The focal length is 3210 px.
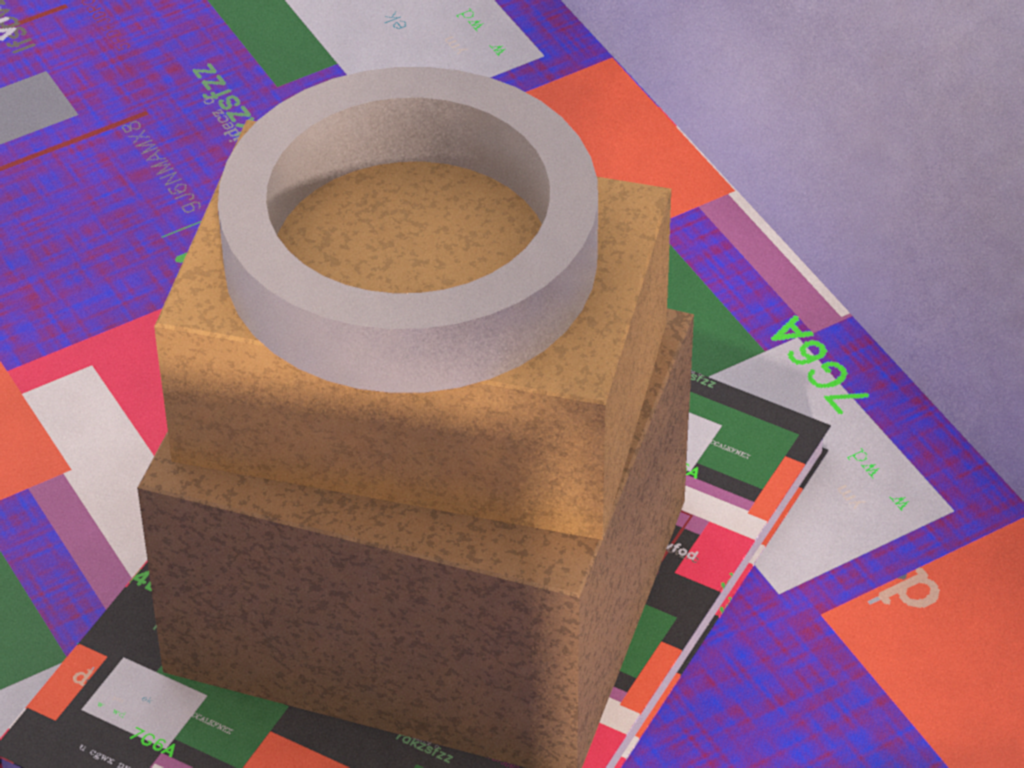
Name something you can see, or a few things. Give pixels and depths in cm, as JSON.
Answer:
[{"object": "box", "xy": [438, 442], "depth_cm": 86.4}]

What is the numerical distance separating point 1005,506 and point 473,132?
23.6 centimetres

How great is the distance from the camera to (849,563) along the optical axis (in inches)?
39.32

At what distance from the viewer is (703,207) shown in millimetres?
1109

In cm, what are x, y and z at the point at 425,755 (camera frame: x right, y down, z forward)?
(-2.5, 10.8, 93.4)

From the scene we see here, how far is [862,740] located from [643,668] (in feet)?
0.22

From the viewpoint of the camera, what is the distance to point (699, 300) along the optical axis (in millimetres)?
1078

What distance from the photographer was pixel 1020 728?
95.5cm

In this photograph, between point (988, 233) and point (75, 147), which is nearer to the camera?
point (988, 233)

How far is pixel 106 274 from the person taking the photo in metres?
1.09

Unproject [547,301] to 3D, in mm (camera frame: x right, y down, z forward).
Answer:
(9, -22, 838)

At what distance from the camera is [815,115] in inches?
40.97

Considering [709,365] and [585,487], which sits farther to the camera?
[709,365]

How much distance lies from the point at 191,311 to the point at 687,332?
156 millimetres

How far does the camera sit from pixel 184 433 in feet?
2.91

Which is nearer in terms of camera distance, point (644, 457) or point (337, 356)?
point (337, 356)

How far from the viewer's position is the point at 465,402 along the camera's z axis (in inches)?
33.46

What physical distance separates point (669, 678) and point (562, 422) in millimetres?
146
